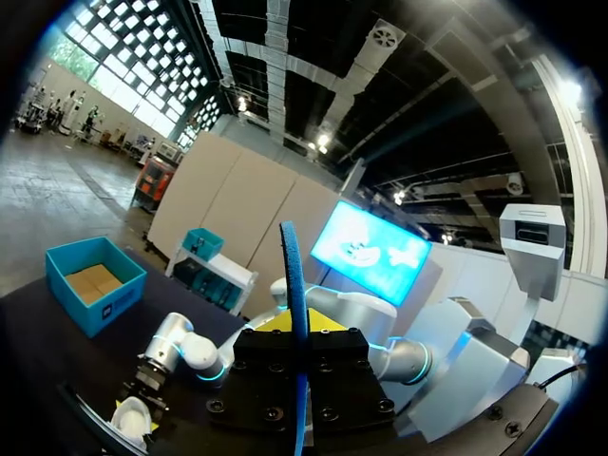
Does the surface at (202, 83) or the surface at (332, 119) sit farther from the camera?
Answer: The surface at (202, 83)
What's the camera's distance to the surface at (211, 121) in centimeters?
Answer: Around 679 cm
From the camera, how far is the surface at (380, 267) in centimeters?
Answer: Around 172 cm
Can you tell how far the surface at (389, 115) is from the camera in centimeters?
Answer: Around 389 cm
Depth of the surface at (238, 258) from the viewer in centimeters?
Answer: Around 219 cm
